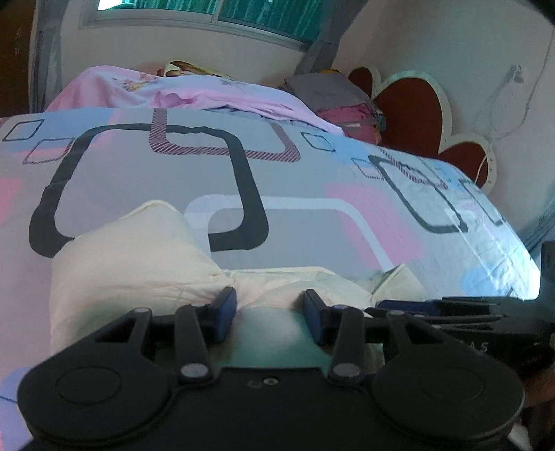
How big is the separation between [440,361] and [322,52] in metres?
2.090

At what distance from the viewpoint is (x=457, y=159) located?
3.868 ft

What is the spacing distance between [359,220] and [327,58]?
6.151 ft

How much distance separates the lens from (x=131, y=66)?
119.3cm

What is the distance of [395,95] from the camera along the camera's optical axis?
1467 millimetres

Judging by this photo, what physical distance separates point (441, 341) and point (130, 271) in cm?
15.4

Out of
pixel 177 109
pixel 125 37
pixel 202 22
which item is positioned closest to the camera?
pixel 177 109

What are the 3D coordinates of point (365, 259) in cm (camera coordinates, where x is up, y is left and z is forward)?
(-3.0, -11.2, 30.0)

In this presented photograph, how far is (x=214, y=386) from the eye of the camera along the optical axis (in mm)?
55

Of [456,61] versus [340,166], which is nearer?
[340,166]

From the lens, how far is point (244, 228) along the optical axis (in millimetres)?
272

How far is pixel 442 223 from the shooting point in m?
0.476

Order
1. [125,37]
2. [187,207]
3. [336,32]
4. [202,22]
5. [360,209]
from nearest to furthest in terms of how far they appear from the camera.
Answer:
[187,207] → [360,209] → [125,37] → [202,22] → [336,32]

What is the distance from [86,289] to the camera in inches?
4.60

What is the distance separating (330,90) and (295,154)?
131.1 centimetres

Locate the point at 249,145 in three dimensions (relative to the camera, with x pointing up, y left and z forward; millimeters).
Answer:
(147, 39, 412)

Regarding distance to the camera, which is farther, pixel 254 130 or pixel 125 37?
pixel 125 37

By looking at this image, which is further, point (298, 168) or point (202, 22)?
point (202, 22)

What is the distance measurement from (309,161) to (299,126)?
17.4 centimetres

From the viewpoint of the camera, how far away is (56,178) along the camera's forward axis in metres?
0.216

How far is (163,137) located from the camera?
34.5 centimetres

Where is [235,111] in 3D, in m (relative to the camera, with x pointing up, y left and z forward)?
(0.296, 0.091, 0.571)

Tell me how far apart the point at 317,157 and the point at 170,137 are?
0.268 meters
